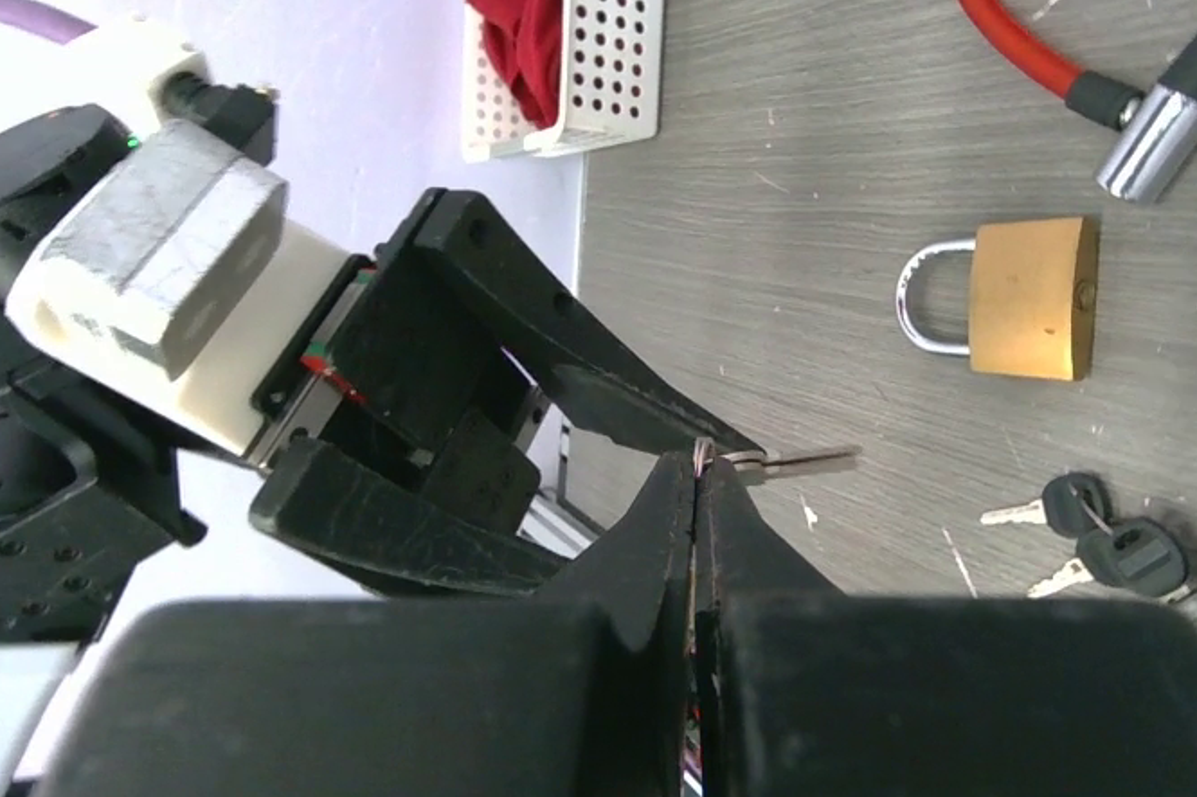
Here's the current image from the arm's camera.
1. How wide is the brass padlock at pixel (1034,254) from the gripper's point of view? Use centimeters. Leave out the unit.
6.6
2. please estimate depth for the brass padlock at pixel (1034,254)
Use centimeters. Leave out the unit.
32.6
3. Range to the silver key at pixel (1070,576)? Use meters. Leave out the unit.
0.334
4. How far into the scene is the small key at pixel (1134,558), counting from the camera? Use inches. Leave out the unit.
11.5
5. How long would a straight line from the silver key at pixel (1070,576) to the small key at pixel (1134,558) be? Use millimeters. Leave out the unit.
45
